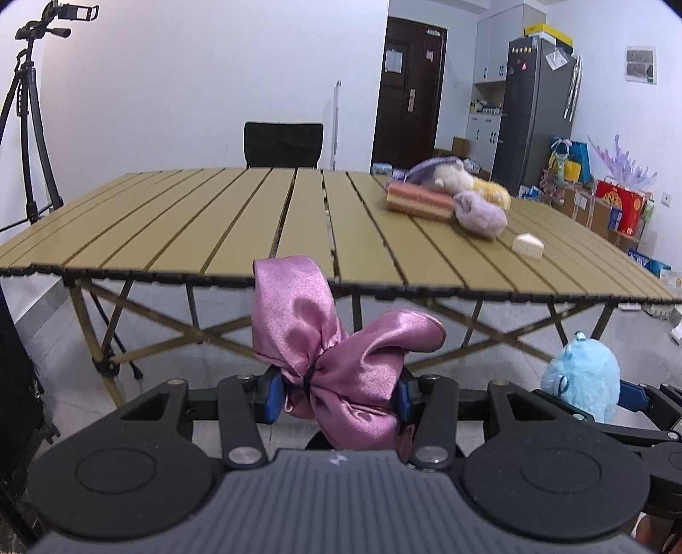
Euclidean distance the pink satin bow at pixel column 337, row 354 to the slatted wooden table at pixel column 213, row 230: 279mm
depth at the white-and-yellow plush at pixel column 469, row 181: 449mm
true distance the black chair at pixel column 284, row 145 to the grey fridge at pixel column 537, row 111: 2279mm
